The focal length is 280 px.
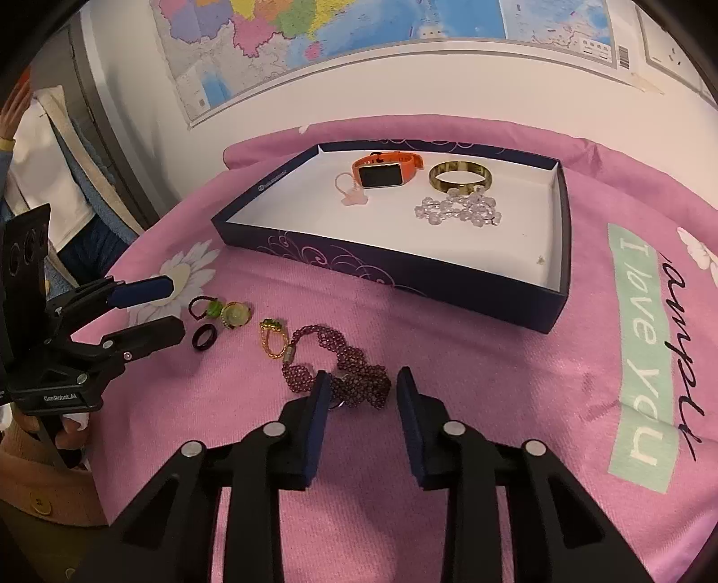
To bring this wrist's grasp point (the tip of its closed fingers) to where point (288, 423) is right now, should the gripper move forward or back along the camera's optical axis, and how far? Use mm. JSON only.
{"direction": "back", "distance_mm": 47}

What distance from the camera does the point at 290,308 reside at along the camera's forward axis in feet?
0.581

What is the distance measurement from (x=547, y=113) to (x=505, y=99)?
0.054 m

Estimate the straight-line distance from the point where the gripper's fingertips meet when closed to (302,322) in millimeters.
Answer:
61

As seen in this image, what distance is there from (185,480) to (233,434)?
85mm

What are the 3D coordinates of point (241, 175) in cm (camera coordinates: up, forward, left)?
(24.2, 41.7, 21.3)

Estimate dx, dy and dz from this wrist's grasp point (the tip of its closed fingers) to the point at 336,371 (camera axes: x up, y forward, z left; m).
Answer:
(0.005, 0.011, 0.013)

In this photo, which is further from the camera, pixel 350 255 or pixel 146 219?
pixel 146 219

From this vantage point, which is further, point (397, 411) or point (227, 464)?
point (397, 411)

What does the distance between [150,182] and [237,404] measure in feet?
4.954

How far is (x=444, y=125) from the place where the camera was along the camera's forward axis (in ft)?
0.917

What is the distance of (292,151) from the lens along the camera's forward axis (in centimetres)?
43.0

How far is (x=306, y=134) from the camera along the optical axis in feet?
1.292

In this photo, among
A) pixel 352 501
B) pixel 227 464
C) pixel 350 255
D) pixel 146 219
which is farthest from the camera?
pixel 146 219

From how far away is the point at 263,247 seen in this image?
22.0cm

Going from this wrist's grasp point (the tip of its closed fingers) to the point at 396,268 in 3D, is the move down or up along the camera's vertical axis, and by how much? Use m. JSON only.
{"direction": "up", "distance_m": 0.060}

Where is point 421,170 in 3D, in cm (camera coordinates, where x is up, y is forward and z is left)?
(14.7, 25.7, -6.4)

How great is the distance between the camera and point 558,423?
93 mm

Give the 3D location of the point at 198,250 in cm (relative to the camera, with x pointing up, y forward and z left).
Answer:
(6.9, 27.2, 18.6)

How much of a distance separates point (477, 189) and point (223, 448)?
0.252 metres

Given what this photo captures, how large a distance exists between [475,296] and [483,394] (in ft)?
0.164

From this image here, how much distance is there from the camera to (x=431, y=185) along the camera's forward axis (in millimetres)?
235

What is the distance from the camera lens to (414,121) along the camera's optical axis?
11.74 inches

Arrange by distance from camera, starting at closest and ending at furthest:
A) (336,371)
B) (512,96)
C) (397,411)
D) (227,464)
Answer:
(227,464), (397,411), (336,371), (512,96)

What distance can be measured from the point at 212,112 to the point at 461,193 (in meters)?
0.640

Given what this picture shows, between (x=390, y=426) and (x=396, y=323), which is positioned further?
(x=396, y=323)

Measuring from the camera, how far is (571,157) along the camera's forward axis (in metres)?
0.208
